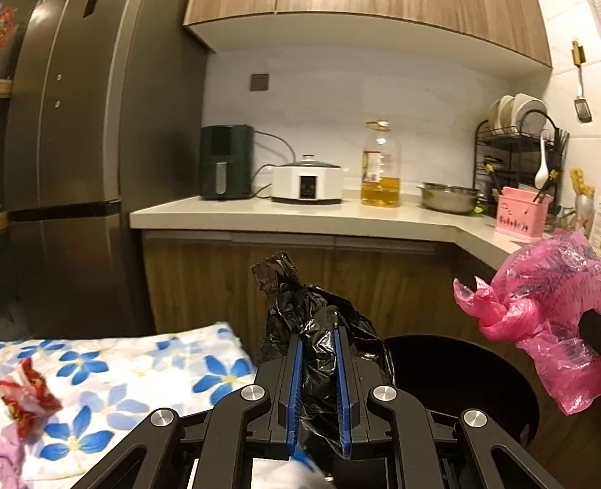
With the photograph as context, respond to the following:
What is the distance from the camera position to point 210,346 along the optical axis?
17.88 inches

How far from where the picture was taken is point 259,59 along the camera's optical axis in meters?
1.21

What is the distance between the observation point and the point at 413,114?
1.22 m

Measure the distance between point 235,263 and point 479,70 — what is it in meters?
1.45

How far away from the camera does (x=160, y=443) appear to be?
52 millimetres

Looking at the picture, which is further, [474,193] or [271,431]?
[474,193]

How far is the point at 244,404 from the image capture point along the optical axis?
69 mm

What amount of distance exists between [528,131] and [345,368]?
123.6 cm

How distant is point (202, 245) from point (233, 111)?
0.77m

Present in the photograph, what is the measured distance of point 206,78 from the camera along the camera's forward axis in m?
1.25

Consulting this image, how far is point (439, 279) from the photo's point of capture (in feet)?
2.66

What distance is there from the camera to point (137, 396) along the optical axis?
1.016 feet

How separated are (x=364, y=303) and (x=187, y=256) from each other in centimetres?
55.7

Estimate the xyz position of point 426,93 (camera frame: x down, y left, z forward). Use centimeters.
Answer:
(-73.3, -58.3, 118.3)

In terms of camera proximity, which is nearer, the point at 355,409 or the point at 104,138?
the point at 355,409

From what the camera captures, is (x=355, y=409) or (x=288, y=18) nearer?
(x=355, y=409)

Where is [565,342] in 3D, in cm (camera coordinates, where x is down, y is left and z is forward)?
(5.2, -15.0, 10.9)

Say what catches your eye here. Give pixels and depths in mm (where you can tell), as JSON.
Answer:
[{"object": "crumpled black plastic bag", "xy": [308, 314], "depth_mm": 120}, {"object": "blue-flowered tablecloth", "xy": [127, 373], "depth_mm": 352}, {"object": "red wrapper", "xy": [29, 395]}, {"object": "pink bag", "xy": [558, 305], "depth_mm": 121}, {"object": "black trash bin", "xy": [462, 368], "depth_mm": 327}, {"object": "purple scrap", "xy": [7, 471]}]
